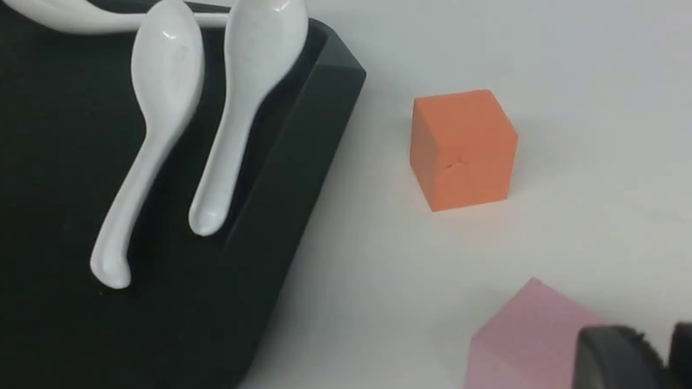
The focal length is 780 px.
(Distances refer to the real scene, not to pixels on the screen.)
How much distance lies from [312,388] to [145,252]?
9.4 centimetres

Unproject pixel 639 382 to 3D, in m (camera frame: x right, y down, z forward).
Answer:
(0.035, 0.023, 0.095)

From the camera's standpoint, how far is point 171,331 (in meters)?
0.285

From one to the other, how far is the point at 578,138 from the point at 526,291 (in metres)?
0.136

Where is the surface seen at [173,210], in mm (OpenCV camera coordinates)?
(-73, 7, 332)

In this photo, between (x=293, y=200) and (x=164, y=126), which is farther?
(x=164, y=126)

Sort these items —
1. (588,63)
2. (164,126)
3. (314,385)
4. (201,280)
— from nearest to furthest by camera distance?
(314,385) → (201,280) → (164,126) → (588,63)

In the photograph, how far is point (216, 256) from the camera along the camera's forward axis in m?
0.312

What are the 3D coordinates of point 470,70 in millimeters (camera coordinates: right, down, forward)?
(65, -65, 410)

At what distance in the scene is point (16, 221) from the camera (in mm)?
329

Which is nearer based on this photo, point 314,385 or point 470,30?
point 314,385

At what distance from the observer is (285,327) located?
288 mm

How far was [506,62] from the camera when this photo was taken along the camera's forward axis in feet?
1.355

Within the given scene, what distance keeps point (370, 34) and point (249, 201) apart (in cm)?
17.0

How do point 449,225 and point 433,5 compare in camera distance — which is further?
point 433,5

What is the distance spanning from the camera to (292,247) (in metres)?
0.287

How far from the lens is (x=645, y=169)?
0.348 metres

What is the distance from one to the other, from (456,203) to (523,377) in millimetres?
112

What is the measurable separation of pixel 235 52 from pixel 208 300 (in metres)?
0.155

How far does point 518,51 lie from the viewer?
16.59 inches

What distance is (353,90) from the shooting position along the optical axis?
0.356 m

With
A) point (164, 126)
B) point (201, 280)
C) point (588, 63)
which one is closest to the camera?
point (201, 280)

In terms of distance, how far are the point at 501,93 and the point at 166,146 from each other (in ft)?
0.549
